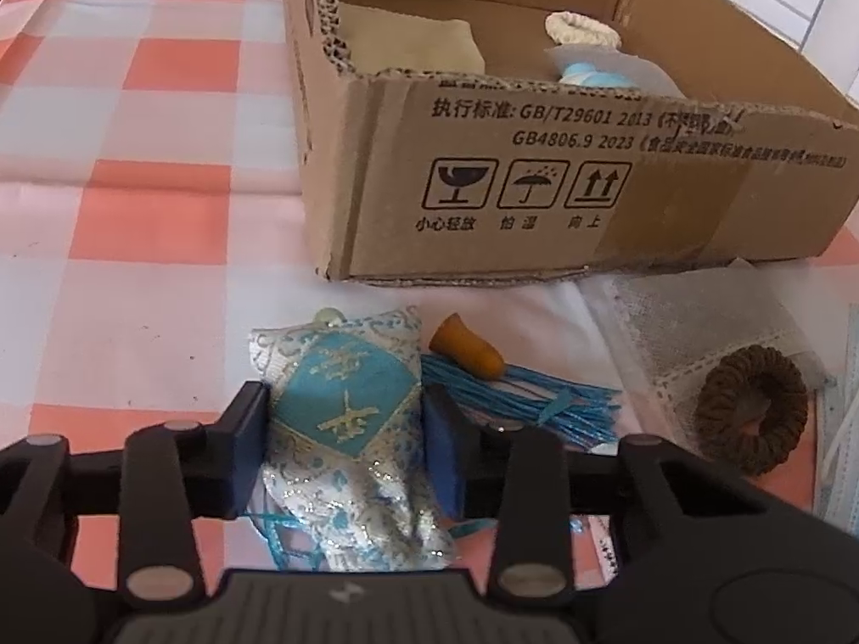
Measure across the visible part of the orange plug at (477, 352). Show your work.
Physical size ≈ 2.4 cm
Opposite edges: (438, 328), (505, 369)
Size in pixels = √((505 - 438)² + (369 - 328)²) = 79 px
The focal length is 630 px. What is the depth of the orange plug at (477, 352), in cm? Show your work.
Distance = focal length × physical size / size in pixels = 630 × 2.4 / 79 = 19.1 cm
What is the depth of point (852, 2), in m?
0.33
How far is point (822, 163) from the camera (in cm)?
20.1
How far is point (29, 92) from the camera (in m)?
0.27
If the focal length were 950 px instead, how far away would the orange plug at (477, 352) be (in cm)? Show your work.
Distance = focal length × physical size / size in pixels = 950 × 2.4 / 79 = 28.9 cm
